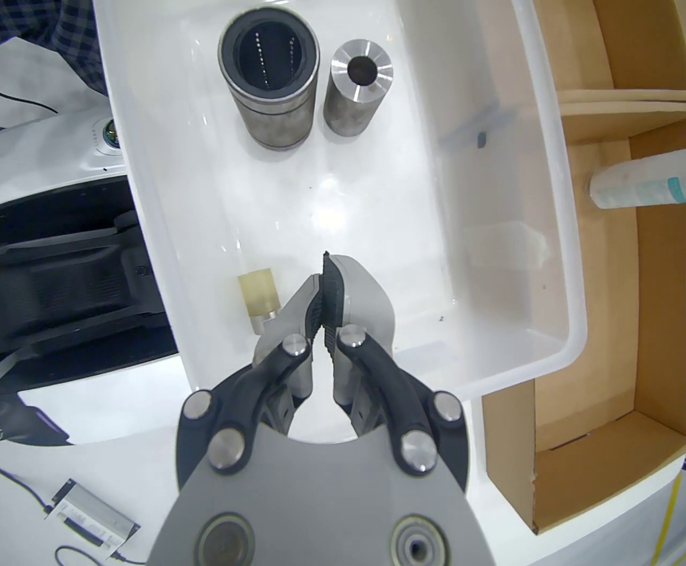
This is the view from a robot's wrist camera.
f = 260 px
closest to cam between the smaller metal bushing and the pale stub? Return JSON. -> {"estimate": "smaller metal bushing"}
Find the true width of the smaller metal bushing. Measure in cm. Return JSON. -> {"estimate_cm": 3.6}
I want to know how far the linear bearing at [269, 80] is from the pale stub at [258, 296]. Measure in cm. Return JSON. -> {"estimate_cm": 14.8}
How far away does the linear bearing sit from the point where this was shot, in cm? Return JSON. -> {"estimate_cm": 16.0}
